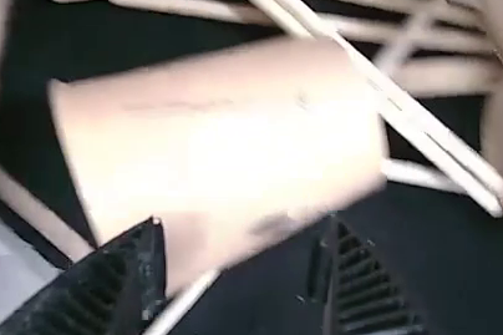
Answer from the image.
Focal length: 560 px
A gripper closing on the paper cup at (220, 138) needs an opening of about 93 millimetres.
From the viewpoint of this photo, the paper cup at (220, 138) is 161 millimetres away.
